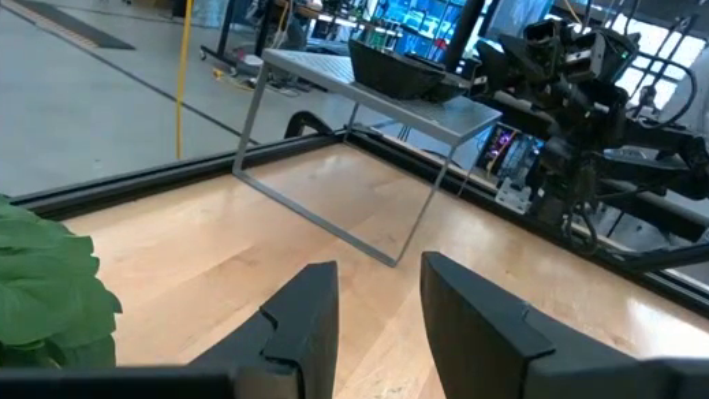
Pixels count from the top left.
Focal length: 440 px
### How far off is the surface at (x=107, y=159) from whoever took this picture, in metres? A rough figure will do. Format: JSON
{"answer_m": 2.13}

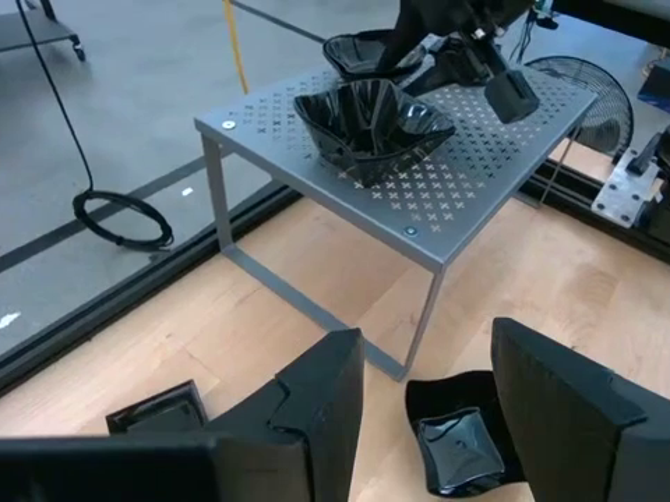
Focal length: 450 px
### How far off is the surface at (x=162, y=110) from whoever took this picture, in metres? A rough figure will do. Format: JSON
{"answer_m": 2.25}

